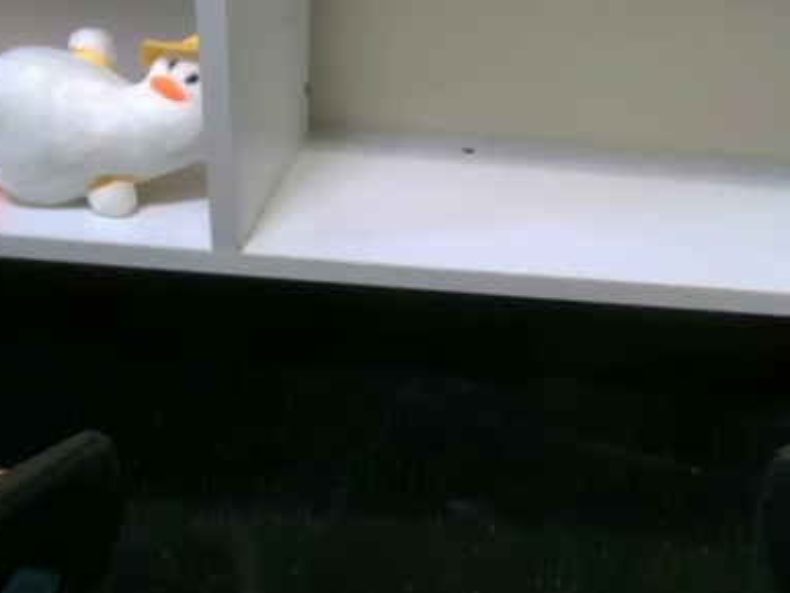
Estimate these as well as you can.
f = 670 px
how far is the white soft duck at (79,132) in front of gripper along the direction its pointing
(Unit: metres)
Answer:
Approx. 0.243 metres
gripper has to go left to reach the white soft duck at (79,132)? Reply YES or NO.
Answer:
YES
